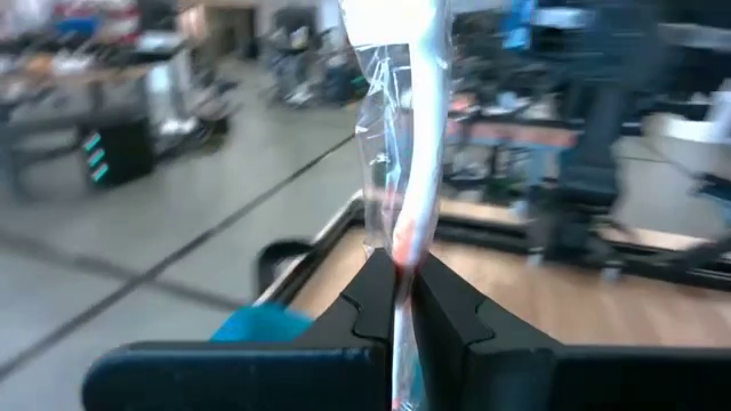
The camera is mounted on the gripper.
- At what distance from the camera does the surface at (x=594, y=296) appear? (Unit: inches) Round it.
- 20 inches.
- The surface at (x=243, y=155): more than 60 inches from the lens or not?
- Yes.
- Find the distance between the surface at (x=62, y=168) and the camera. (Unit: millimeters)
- 3259 millimeters.
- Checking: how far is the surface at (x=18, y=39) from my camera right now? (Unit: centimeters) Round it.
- 301 centimeters.
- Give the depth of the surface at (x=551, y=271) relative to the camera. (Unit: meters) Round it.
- 0.56 meters.
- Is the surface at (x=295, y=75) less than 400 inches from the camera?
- Yes.
